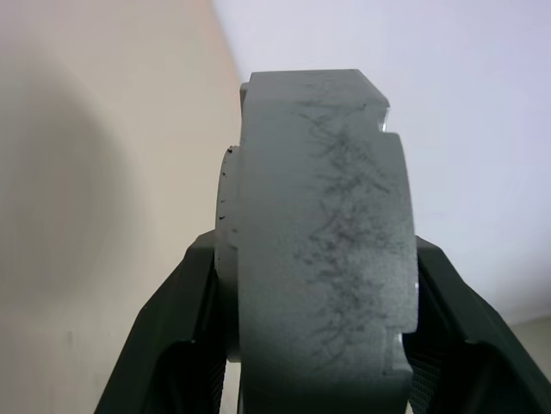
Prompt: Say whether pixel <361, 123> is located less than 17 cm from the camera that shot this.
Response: yes

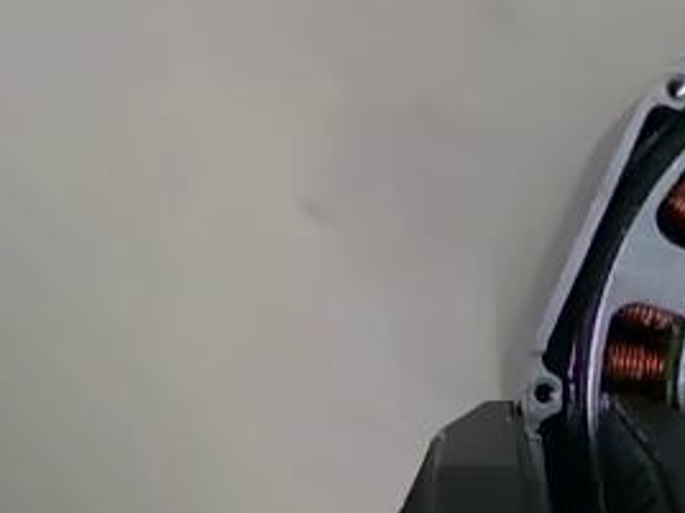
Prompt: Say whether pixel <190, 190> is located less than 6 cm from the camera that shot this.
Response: no

